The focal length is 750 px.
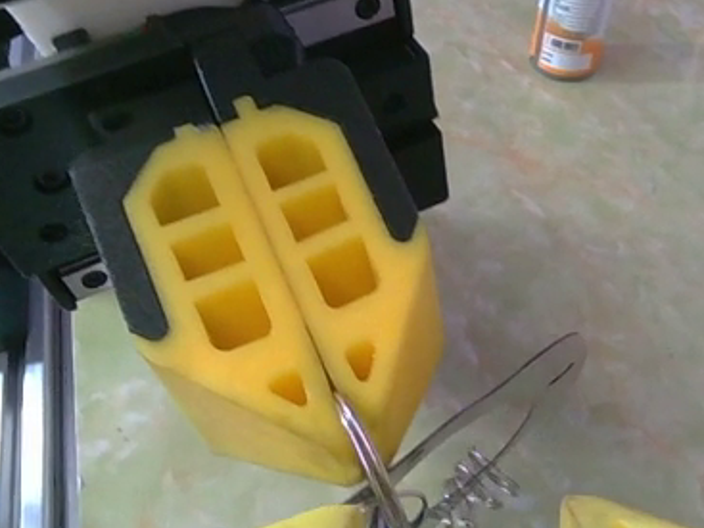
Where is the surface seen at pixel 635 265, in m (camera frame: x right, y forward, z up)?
(0.167, 0.425, -0.001)

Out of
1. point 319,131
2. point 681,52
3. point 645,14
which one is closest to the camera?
point 319,131

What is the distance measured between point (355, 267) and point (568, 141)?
0.41 m

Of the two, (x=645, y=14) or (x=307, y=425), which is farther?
(x=645, y=14)

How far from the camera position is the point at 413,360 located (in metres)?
0.13

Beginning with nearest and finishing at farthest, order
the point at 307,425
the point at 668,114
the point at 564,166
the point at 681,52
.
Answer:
the point at 307,425
the point at 564,166
the point at 668,114
the point at 681,52

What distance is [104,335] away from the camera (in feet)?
1.31

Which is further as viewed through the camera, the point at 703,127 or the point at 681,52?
the point at 681,52

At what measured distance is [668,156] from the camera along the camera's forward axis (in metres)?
0.49

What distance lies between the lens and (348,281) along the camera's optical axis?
131mm

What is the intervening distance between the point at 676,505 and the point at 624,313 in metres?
0.11

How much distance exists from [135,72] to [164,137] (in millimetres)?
17

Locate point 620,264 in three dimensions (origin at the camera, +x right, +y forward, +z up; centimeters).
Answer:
(15.8, 42.6, 0.0)

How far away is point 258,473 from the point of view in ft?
1.13

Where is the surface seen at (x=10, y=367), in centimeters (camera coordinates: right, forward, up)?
(-16.6, 39.1, -5.1)

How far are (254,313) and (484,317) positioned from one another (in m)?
0.29

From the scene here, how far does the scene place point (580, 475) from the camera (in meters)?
0.34

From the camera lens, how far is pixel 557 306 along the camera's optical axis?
1.332 ft

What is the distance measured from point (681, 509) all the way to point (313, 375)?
0.897 feet

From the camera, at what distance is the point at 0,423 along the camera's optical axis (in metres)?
0.37

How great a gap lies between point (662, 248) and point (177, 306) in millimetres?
378

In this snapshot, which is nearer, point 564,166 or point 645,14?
point 564,166

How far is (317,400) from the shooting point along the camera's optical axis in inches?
4.61
